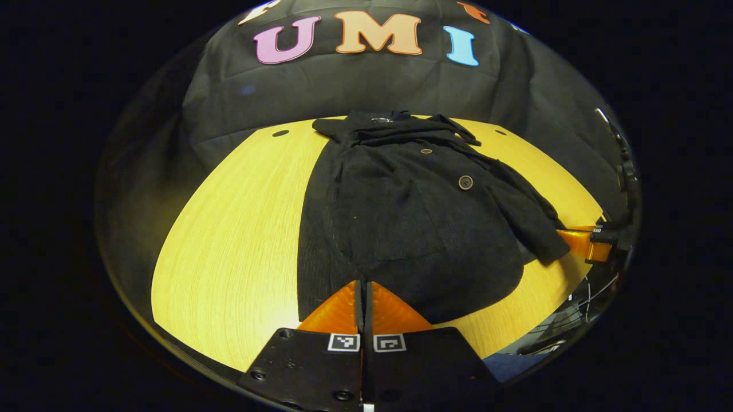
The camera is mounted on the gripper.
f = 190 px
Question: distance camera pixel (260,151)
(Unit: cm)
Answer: 35.9 cm.

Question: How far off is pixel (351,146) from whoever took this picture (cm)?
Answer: 30.7 cm.

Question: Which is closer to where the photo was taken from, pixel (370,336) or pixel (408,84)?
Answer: Pixel (370,336).

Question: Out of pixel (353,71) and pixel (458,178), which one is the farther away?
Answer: Pixel (353,71).

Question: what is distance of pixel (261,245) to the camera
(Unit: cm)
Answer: 17.1 cm.

